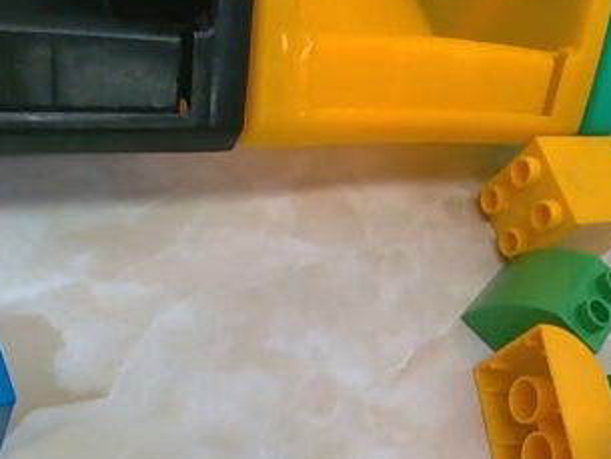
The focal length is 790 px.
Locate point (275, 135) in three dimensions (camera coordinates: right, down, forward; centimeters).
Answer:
(-0.7, -2.3, 20.1)

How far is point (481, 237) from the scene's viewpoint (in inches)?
10.20

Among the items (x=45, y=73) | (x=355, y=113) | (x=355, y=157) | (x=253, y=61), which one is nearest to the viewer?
(x=45, y=73)

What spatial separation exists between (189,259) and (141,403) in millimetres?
43

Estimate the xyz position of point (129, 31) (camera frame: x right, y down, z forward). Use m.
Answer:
(-0.037, -0.042, 0.177)

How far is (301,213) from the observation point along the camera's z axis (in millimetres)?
232

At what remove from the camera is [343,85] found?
207mm

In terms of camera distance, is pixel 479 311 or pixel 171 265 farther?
pixel 479 311

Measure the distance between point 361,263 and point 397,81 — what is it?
2.06 inches

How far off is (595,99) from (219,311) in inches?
5.55

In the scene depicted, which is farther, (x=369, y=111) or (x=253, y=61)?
(x=369, y=111)

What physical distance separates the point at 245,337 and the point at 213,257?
2.4cm

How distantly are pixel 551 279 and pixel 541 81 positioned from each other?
62mm

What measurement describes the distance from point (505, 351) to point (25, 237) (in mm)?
128

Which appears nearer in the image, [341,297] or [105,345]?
[105,345]

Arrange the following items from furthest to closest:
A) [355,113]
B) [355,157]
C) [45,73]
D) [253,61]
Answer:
[355,157], [355,113], [253,61], [45,73]

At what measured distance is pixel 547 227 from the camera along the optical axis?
23.9 centimetres

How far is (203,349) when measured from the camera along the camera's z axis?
196mm

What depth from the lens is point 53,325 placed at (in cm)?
18.3

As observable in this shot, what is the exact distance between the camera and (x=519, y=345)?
21.0 cm

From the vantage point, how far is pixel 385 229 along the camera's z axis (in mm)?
243

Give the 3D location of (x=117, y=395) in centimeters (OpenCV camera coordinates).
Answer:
(-4.3, 3.8, 18.0)

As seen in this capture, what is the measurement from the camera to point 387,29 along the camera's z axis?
290 millimetres
